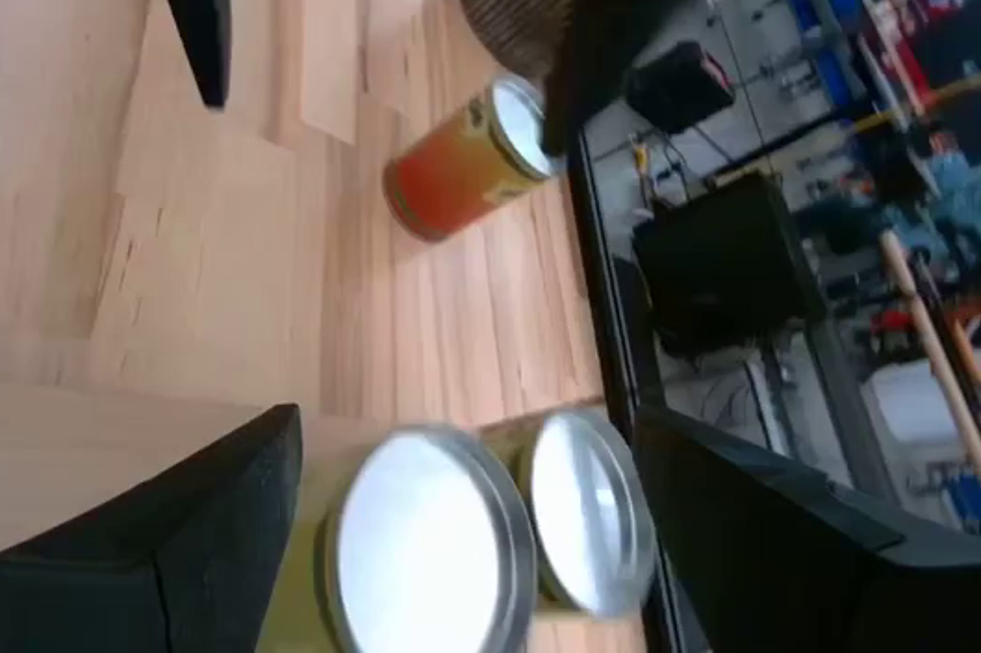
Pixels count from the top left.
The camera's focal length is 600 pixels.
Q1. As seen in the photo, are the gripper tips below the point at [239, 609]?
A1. no

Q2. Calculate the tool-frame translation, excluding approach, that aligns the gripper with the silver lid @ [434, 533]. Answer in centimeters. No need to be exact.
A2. left 1 centimeter, down 5 centimeters

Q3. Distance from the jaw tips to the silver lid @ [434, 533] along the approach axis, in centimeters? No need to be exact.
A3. 3 centimeters

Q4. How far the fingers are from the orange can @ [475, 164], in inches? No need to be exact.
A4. 10 inches

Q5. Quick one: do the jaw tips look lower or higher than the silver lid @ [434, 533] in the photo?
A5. higher

